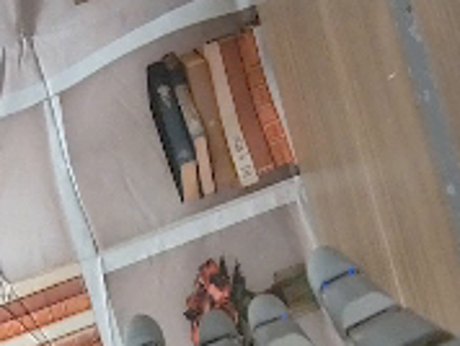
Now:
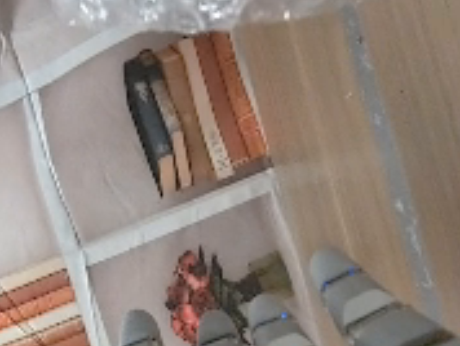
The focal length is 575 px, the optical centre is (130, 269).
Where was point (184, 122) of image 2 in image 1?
[208, 128]
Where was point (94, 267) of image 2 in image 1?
[111, 274]
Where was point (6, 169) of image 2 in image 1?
[24, 173]
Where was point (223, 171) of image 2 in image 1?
[247, 179]
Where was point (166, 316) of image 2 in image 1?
[183, 326]
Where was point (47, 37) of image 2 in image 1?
[70, 41]
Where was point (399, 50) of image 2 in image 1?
[456, 11]
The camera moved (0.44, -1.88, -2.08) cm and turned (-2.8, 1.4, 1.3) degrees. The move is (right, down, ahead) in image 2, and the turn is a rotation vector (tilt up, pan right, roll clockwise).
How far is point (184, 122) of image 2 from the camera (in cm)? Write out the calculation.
In image 1: (208, 128)
Lens distortion: small, but non-square pixels can throw off triangulation
Depth: about 54.6 cm
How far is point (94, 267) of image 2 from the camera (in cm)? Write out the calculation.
In image 1: (111, 274)
Lens distortion: small
With the camera's turn undone = (111, 274) rotated by (2.8, -1.4, -1.3) degrees = (97, 246)
Parallax in y = 246 - 267 = -21 px
Pixels from centre = 246 - 269 = -23 px
Depth = (focal length * move down - pixels from centre * move ahead) / parallax = (575 * (-1.88) - (-23) * (-2.08)) / (-21) = (-1081 - 47.84) / (-21) = -1128.84 / (-21) = 53.8 cm
